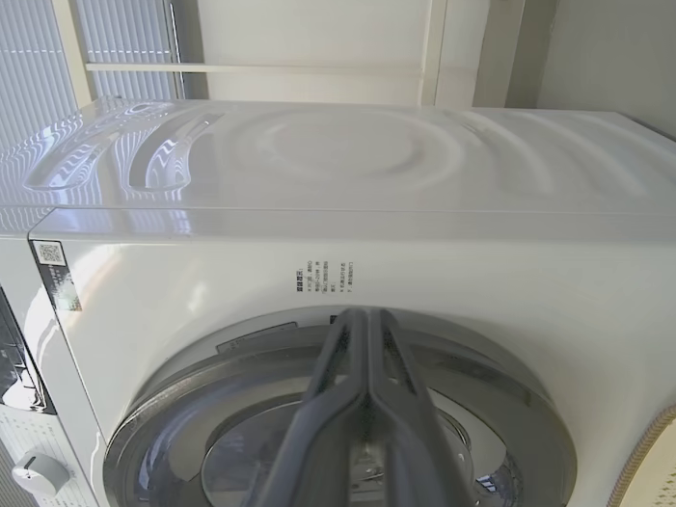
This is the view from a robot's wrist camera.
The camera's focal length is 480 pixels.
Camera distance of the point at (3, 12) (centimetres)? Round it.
93

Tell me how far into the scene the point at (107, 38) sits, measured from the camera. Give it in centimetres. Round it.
96

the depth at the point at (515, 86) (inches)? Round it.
36

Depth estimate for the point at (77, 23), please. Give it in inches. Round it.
33

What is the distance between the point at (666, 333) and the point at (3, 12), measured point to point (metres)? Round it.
1.24

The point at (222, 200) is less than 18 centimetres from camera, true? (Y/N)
N

